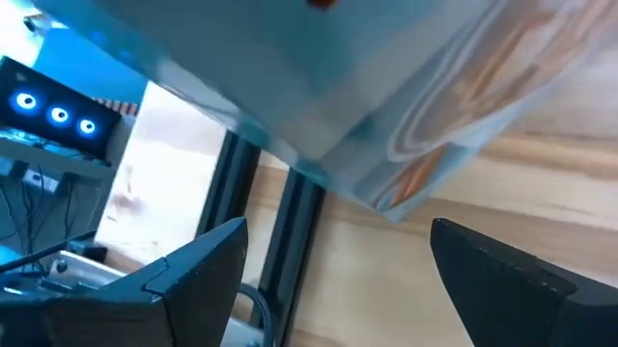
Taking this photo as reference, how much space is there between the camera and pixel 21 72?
1425 millimetres

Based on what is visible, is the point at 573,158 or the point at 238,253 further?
the point at 573,158

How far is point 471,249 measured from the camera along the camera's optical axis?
8.3 centimetres

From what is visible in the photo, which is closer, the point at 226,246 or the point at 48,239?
the point at 226,246

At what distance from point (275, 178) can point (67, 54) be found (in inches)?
109.50

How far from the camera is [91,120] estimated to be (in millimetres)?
1706

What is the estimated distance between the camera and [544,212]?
0.162 meters

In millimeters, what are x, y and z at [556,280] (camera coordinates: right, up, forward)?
(50, -21, 63)

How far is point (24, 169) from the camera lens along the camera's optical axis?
4.193ft

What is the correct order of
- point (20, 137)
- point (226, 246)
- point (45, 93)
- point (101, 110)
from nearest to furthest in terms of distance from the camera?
point (226, 246) < point (20, 137) < point (45, 93) < point (101, 110)

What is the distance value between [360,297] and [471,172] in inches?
3.81

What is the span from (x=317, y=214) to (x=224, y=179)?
68 mm

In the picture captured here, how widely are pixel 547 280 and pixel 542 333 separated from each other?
0.010 metres

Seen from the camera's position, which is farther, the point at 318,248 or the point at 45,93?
the point at 45,93

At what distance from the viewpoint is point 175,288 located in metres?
0.061

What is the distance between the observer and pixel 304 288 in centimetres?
19.4

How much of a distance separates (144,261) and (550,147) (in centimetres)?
28.5

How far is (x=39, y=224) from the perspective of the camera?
4.400 feet

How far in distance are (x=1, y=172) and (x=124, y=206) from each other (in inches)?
59.13

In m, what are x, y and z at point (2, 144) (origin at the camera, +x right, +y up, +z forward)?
(-1.046, 0.112, 1.048)

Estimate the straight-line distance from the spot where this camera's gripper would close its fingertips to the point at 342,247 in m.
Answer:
0.087

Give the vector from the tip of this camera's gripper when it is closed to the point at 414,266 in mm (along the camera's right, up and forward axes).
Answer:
(48, -32, 67)

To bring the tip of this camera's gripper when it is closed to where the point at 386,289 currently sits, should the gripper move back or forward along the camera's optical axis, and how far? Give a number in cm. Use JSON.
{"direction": "forward", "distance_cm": 7.0}

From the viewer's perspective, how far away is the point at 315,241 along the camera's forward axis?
199 millimetres

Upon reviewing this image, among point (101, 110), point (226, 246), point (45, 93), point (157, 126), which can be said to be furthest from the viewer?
point (101, 110)

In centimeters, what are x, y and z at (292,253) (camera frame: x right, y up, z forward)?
(-1.1, -4.4, 18.3)

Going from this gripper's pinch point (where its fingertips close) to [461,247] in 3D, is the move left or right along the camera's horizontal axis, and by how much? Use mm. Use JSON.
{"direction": "right", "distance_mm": 32}
